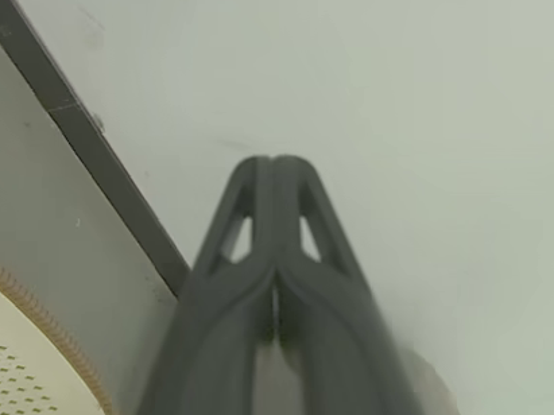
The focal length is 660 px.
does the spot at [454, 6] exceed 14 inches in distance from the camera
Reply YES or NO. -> YES
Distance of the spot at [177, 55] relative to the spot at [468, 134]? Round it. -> Somewhere around 12 inches.
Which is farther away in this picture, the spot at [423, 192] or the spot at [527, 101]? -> It would be the spot at [423, 192].
